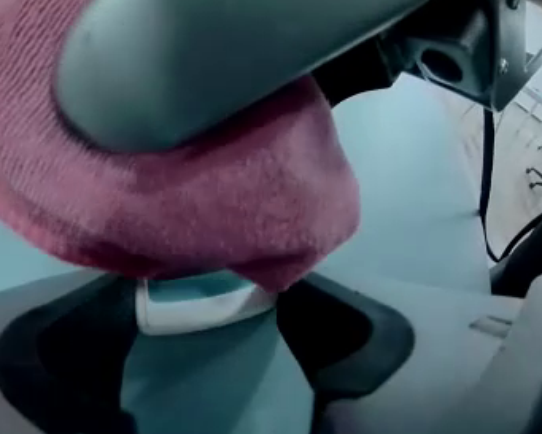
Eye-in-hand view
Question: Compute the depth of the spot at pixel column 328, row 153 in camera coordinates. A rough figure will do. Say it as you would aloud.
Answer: Seventy-eight millimetres

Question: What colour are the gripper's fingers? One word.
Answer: Black

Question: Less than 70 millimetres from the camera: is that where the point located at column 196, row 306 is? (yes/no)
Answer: No

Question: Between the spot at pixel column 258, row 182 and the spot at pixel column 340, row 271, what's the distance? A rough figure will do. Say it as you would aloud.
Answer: Eighty-seven millimetres

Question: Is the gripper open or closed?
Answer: The gripper is open, with a gap between its two fingers.

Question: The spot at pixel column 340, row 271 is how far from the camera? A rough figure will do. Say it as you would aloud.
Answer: One hundred thirty-one millimetres

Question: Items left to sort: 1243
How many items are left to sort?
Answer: 1243 items

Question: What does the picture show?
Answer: A close-up wrist-camera view shows pink fabric hanging by a rounded grey-green object, above dark gripper fingers and a pale surface.

